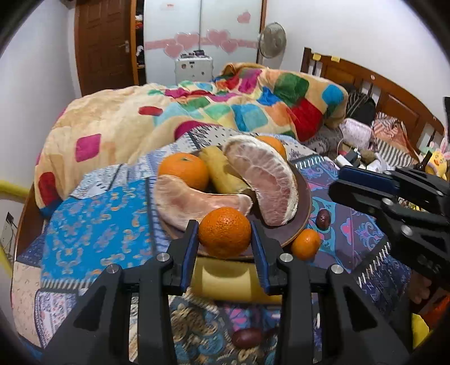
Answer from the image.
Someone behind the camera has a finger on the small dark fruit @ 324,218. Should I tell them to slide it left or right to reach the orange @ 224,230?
left
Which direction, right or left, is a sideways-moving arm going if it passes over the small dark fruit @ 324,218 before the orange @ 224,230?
left
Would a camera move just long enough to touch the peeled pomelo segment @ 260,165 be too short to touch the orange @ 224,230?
no
